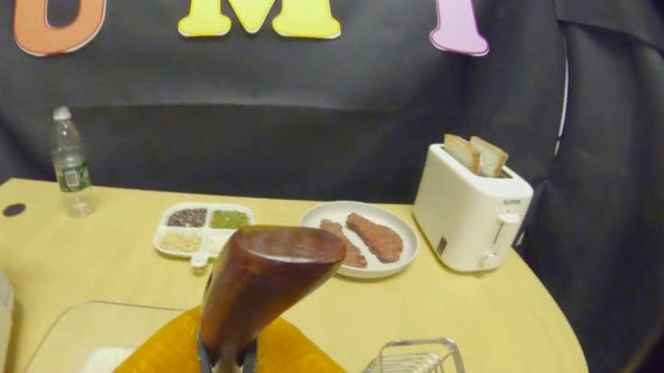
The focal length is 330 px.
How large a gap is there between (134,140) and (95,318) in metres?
0.50

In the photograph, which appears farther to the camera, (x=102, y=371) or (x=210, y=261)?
(x=210, y=261)

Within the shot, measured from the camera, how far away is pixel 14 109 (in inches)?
18.52

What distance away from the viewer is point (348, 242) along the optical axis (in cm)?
51.1

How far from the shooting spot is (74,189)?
42.2 cm

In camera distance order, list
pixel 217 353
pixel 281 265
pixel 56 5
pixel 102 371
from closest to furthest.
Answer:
pixel 281 265 → pixel 217 353 → pixel 102 371 → pixel 56 5

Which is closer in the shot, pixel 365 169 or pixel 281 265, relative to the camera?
pixel 281 265

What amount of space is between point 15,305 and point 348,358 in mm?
429

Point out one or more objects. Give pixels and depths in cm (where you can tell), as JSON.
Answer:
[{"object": "toaster", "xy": [470, 213], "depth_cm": 44.6}, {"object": "clear container", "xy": [85, 350]}, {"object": "wooden table", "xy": [480, 335]}, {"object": "water bottle", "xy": [70, 162]}, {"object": "divided tray", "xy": [202, 228], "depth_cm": 48.5}, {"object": "wooden spoon", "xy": [268, 278], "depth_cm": 7.5}]

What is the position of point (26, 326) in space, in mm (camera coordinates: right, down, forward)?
(-339, 203, 212)

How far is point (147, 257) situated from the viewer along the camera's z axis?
1.327 feet

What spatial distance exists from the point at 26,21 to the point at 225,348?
890 mm

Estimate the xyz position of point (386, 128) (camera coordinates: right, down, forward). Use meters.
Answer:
(0.132, -0.148, 0.728)

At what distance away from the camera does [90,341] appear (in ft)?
0.71

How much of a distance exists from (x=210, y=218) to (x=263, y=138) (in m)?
0.25

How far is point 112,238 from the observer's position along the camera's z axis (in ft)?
1.39

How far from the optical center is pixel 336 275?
0.45 meters

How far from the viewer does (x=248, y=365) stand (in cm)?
8.8
